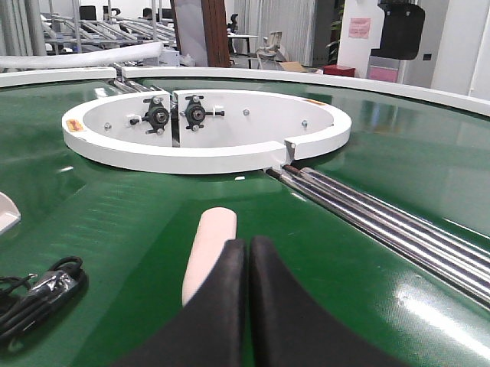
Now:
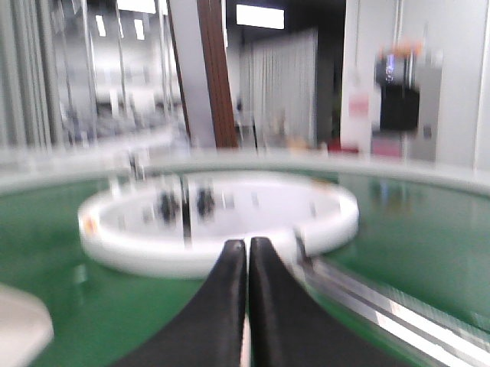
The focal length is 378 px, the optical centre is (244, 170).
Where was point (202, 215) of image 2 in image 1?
[191, 122]
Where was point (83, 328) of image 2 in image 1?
[70, 215]
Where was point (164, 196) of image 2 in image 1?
[152, 102]
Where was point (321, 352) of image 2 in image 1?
on the gripper
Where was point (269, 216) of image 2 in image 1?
[259, 130]
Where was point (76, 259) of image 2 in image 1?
[61, 155]
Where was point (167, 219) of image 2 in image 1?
[154, 127]
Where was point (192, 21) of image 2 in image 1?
out of view
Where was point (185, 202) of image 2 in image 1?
[174, 109]
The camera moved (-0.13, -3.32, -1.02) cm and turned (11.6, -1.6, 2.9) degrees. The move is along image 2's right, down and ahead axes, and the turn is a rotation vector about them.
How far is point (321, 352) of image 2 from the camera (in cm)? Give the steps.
Same point in image 1: it moves with the camera, so can't triangulate
Depth ≈ 6.2 cm
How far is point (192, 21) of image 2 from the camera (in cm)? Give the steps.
Same point in image 1: out of view, so can't triangulate
Depth ≈ 206.2 cm
